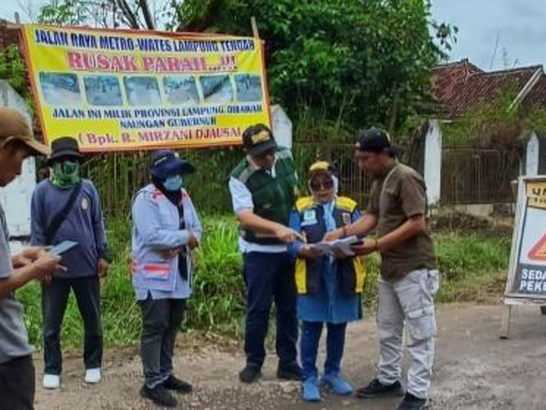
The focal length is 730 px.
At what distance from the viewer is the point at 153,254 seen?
457cm

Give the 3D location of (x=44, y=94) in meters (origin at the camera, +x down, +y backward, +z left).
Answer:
(-1.03, -6.58, 2.14)

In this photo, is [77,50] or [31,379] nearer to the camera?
[31,379]

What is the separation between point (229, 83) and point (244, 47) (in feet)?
1.60

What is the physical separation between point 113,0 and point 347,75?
14.5 ft

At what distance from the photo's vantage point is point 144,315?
4.63 m

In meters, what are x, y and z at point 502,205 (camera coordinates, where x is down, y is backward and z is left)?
(-0.02, -15.18, -4.60)

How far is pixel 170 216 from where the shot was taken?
467 centimetres

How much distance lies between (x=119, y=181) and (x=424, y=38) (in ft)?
22.1

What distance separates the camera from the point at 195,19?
451 inches

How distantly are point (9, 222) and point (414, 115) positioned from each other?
8.11 metres

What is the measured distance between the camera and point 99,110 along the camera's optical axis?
6.98 m

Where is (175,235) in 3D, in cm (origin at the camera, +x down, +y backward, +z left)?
(19, -457, 62)

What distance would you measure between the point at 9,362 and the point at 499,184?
45.5ft

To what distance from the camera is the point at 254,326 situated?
5014 mm

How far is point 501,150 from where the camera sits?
1525 centimetres

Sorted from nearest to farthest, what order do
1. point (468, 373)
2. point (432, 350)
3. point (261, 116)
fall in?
1. point (432, 350)
2. point (468, 373)
3. point (261, 116)

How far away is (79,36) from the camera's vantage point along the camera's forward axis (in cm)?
684

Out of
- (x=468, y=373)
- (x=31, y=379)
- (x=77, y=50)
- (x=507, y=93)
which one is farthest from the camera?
(x=507, y=93)

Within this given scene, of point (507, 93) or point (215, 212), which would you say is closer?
point (215, 212)

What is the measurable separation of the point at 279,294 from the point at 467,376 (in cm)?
145

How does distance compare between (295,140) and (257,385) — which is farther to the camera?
(295,140)

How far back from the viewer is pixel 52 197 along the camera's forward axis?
4755 millimetres
